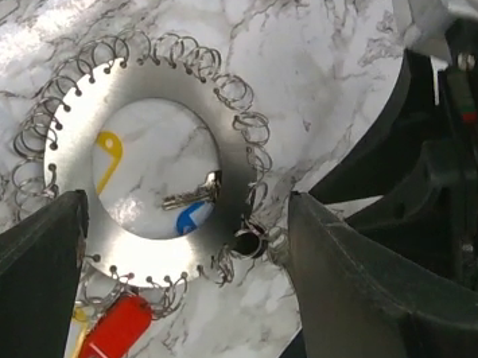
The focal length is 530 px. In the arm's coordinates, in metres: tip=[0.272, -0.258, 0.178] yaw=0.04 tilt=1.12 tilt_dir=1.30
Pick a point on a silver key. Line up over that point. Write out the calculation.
Silver key: pixel (206, 191)
Going straight down, the gripper lands at: (40, 212)
Offset right in the image ≈ 0.105 m
Offset up in the image ≈ 0.015 m
Image right, in the arm's axes = (cos(yaw), sin(yaw)) = (cos(0.04), sin(0.04)) = (0.999, 0.040)
Image up, in the arm's axes = (-sin(yaw), cos(yaw)) = (-0.040, 0.999)
Move = offset right × image right + offset up × image up = 0.105 × (0.999, 0.040) + 0.015 × (-0.040, 0.999) = (0.104, 0.019) m
New position = tip + move = (0.272, -0.258) + (0.104, 0.019) = (0.376, -0.239) m
Length of the move = √(0.104² + 0.019²) = 0.106 m
Already lined up (within 0.02 m)? 0.106 ≥ 0.02, so no
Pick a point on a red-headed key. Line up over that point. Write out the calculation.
Red-headed key: pixel (125, 322)
Going straight down, the gripper lands at: (40, 212)
Offset right in the image ≈ 0.048 m
Offset up in the image ≈ -0.060 m
Image right, in the arm's axes = (cos(yaw), sin(yaw)) = (cos(0.04), sin(0.04)) = (0.999, 0.040)
Image up, in the arm's axes = (-sin(yaw), cos(yaw)) = (-0.040, 0.999)
Move = offset right × image right + offset up × image up = 0.048 × (0.999, 0.040) + (-0.060) × (-0.040, 0.999) = (0.050, -0.058) m
New position = tip + move = (0.272, -0.258) + (0.050, -0.058) = (0.322, -0.316) m
Length of the move = √(0.050² + (-0.058)²) = 0.077 m
Already lined up (within 0.02 m)? 0.077 ≥ 0.02, so no
